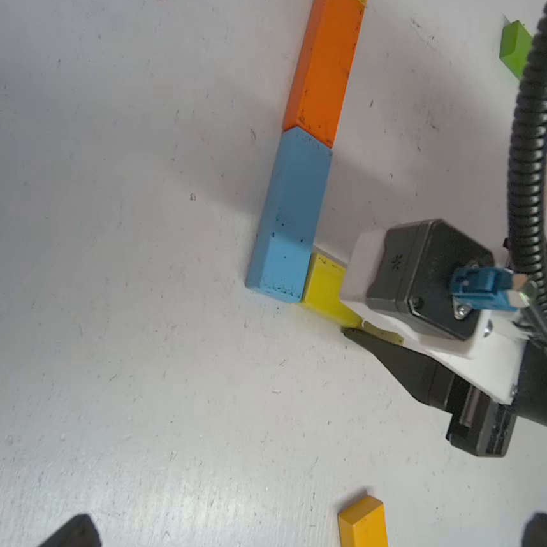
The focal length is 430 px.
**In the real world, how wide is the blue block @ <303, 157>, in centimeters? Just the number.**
3.3

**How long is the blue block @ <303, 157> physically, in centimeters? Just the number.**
8.8

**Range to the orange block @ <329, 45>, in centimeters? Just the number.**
25.1

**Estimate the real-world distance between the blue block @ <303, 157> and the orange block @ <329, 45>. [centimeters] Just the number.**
6.8

